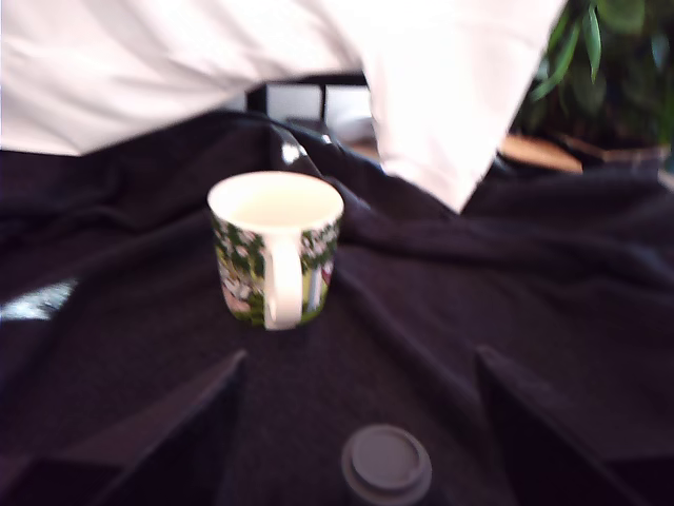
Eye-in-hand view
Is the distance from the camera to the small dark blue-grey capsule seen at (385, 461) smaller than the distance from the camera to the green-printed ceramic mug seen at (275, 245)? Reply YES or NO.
YES.

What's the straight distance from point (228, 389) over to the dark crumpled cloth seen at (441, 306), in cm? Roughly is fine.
Estimated: 24cm.

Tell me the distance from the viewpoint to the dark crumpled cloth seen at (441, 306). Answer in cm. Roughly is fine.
It's about 34cm away.

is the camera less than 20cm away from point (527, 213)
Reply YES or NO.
NO.

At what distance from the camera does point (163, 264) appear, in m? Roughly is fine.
0.35m.

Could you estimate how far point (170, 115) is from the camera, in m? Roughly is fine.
0.41m from the camera.

